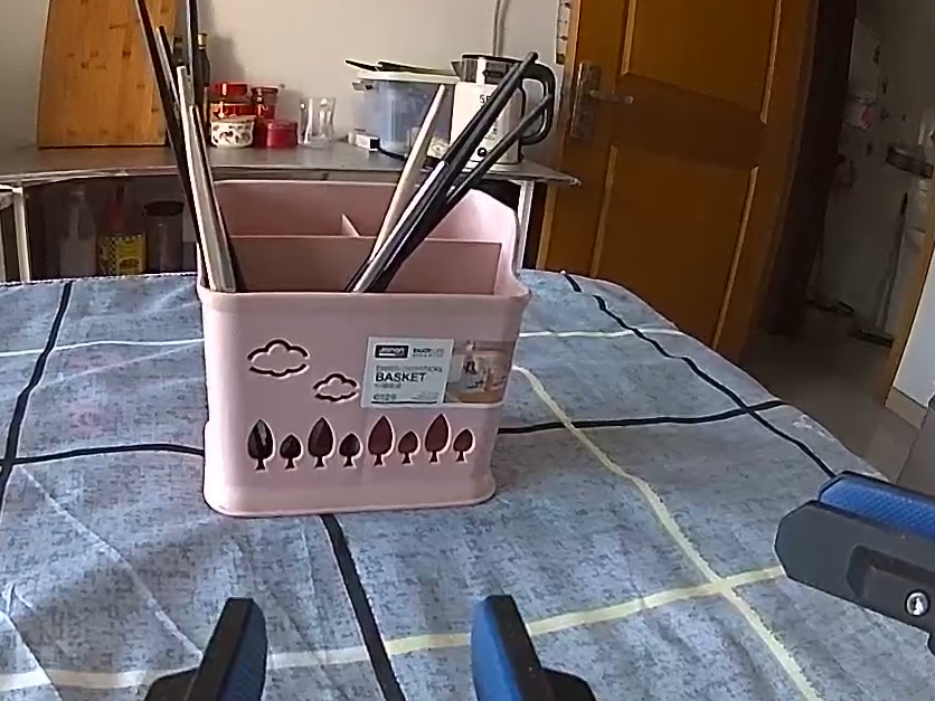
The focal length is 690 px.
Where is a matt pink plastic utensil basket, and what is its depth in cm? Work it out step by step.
Pixel: (340, 404)
Edge pixels: (205, 349), (515, 342)
Size in the image = √((515 − 205)² + (349 − 342)²) = 310 px
True size ≈ 13.6 cm
Depth = focal length × true size / size in the image = 690 × 13.6 / 310 = 30.3 cm
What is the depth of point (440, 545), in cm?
30.5
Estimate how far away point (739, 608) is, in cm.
27.3
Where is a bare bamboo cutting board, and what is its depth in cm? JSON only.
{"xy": [97, 96], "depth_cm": 131.9}
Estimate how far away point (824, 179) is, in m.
2.619
